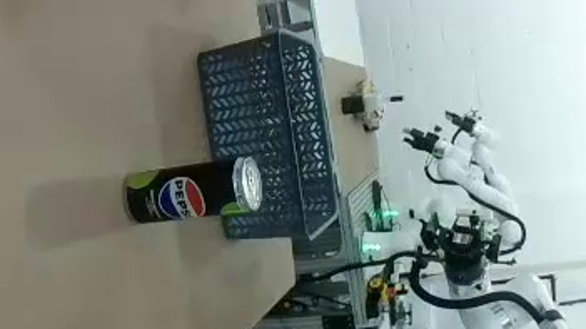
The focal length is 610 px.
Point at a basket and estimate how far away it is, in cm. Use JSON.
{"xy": [262, 96], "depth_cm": 80.2}
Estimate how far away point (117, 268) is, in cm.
61.4
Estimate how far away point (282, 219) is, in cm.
83.6
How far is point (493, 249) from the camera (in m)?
1.123
